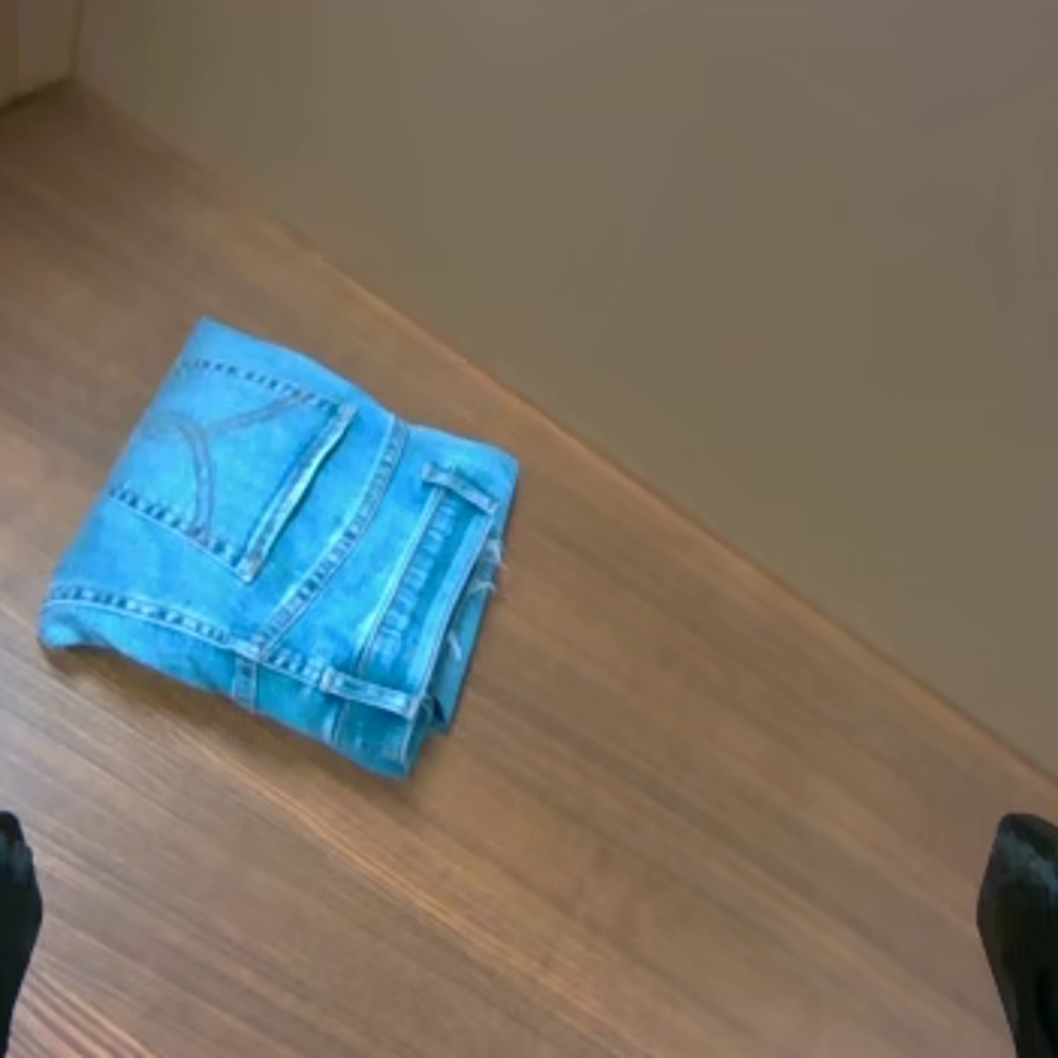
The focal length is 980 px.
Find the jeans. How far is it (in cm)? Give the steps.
Location: (284, 559)
Edges: (112, 476), (480, 618)
Apparent size = √((480 − 112)² + (618 − 476)²) = 394 px
Physical size ≈ 23.0 cm
Distance from the camera = focal length × physical size / apparent size = 980 × 23.0 / 394 = 57.2 cm
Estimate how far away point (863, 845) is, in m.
0.680
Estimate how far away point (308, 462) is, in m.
0.577
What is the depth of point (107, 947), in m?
0.461
